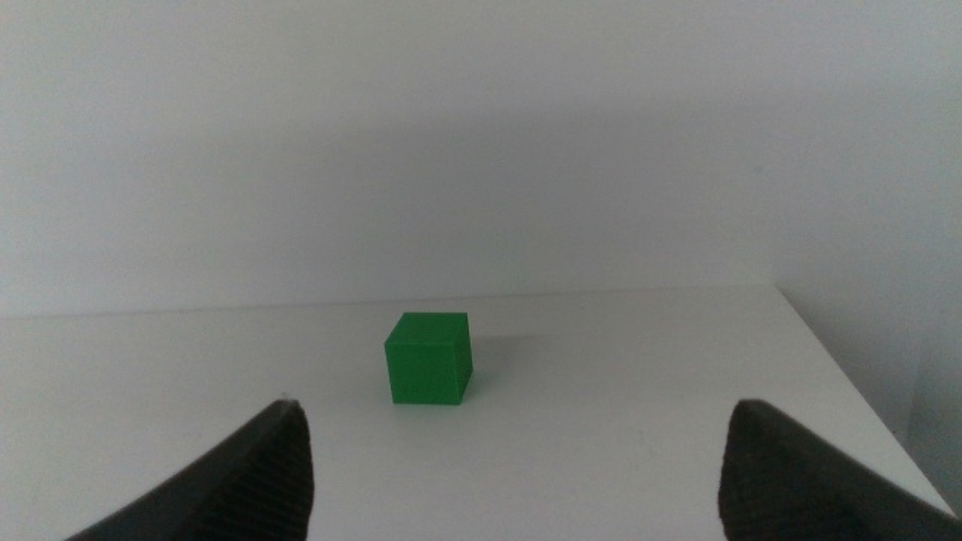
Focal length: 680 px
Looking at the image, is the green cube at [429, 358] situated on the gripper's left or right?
left

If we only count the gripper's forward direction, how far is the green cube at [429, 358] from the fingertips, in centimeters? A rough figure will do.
33

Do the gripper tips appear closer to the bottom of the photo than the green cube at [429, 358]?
yes

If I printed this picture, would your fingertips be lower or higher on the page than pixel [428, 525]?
higher

